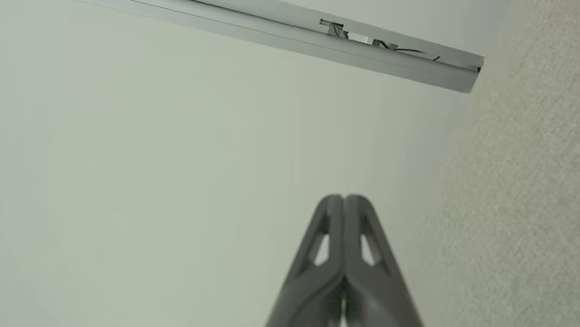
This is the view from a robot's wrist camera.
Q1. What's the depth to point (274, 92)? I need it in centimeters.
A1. 73.8 cm

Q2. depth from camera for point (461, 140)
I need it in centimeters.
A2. 38.8 cm

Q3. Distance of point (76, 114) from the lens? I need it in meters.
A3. 0.802 m

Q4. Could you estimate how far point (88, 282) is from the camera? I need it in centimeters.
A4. 103.3 cm

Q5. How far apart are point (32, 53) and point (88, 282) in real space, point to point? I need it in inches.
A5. 20.6 in

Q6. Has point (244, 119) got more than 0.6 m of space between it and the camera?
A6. yep

